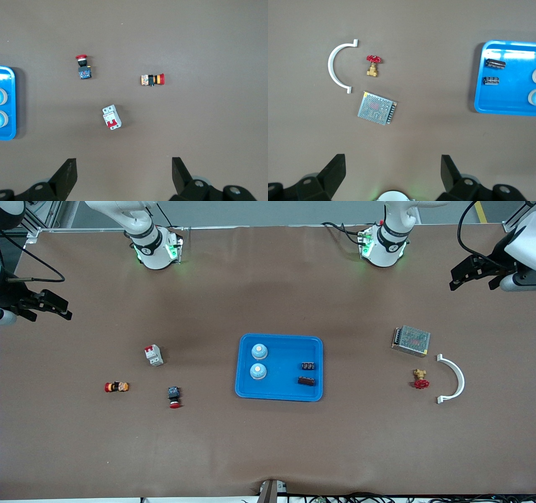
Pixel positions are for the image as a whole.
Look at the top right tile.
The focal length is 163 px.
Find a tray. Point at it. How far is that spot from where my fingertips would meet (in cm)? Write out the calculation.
Where the fingertips would meet: pixel (393, 163), depth ≈ 16.4 cm
Tray: pixel (513, 93), depth ≈ 62.5 cm
Ahead = object depth - fingertip depth = 62.5 - 16.4 = 46.1 cm
Right of the fingertips ≈ 43.7 cm
Down from the fingertips ≈ -9.4 cm
Distance = √(ahead² + right² + down²) = √(46.1² + 43.7² + (-9.4)²) = 64.2 cm
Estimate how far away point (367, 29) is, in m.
0.588
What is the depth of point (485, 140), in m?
0.666
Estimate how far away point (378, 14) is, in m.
0.578
